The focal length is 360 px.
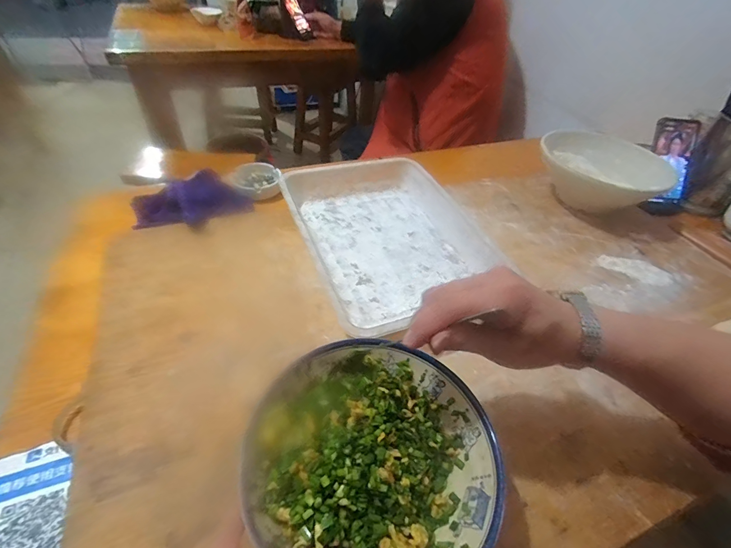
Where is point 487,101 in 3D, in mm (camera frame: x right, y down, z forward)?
(360, -508, 1063)

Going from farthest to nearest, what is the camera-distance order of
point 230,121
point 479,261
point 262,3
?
point 230,121, point 262,3, point 479,261

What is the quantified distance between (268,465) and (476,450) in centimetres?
16.1

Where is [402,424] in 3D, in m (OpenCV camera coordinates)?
(0.030, 0.123, 0.296)

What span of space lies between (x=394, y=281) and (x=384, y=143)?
89.6cm

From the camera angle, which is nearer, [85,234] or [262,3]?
[85,234]

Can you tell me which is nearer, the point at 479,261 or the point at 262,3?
the point at 479,261

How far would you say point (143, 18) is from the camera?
1475 millimetres

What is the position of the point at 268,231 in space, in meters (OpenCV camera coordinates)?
(-0.142, -0.062, 0.527)

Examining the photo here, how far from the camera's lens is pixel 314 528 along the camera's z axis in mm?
232

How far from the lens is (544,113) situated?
125.2cm

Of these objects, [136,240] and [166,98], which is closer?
[136,240]

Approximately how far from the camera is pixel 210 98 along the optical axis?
200.0cm

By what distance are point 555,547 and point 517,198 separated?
54.4 centimetres

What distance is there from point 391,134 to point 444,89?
0.766ft

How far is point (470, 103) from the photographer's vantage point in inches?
41.66

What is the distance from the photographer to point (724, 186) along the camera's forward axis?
735 mm

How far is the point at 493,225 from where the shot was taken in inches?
23.70

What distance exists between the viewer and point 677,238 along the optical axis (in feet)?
2.050

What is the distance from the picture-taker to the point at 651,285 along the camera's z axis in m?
0.531

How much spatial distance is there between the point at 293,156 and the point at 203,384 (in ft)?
8.069

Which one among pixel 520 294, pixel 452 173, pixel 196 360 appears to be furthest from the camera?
pixel 452 173

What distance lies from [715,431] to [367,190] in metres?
0.505
